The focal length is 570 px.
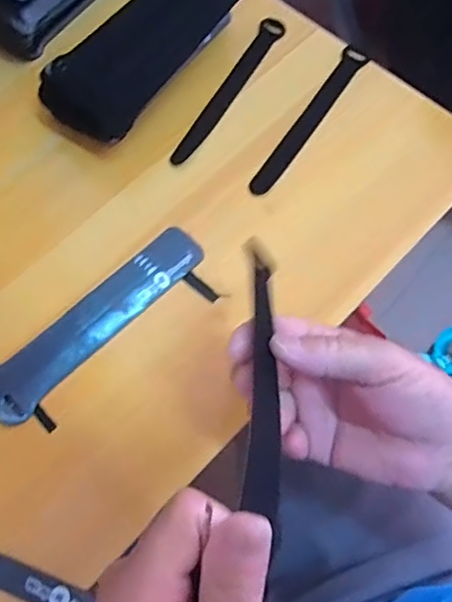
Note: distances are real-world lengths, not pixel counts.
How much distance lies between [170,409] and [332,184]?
0.855 ft

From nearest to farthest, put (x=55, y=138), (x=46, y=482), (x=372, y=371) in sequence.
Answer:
(x=372, y=371), (x=46, y=482), (x=55, y=138)

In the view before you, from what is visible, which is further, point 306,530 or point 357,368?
point 306,530

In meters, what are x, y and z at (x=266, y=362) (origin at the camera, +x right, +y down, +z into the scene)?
(0.021, 0.032, 0.298)

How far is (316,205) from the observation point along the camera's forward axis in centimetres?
53.3

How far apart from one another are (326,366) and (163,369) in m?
0.17

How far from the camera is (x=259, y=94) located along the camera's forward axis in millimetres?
532

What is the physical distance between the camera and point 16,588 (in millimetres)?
370

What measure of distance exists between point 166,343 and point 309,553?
22.6cm

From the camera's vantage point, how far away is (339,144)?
530 mm

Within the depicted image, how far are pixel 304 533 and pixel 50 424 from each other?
0.24m

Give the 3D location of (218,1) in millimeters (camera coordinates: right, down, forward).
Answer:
(-7, -281, 519)

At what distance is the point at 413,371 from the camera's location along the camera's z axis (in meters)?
0.30

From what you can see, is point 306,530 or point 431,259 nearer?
point 306,530

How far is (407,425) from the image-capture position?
30.1cm

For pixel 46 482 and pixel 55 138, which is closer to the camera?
pixel 46 482

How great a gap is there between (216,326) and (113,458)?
0.410ft

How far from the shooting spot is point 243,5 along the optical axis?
0.57m

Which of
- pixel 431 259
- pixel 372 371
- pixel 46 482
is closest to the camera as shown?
pixel 372 371

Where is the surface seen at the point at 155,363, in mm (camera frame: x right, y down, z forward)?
(-54, 48, 432)

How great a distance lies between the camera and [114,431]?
420 millimetres

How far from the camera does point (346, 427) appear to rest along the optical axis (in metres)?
0.34

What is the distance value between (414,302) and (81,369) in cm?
72.8
